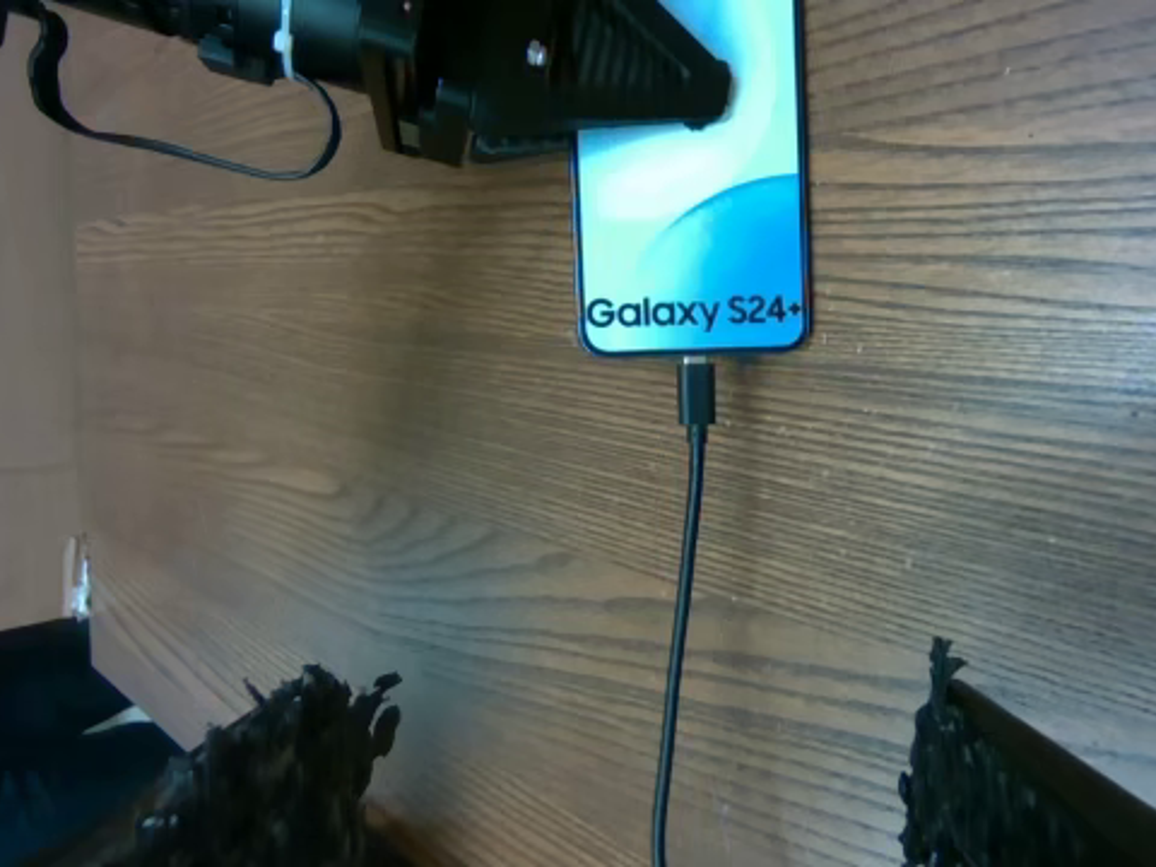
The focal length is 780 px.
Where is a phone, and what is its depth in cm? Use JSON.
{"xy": [689, 193], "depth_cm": 25.5}
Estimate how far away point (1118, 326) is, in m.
0.206
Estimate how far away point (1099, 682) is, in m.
0.215
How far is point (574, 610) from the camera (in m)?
0.338
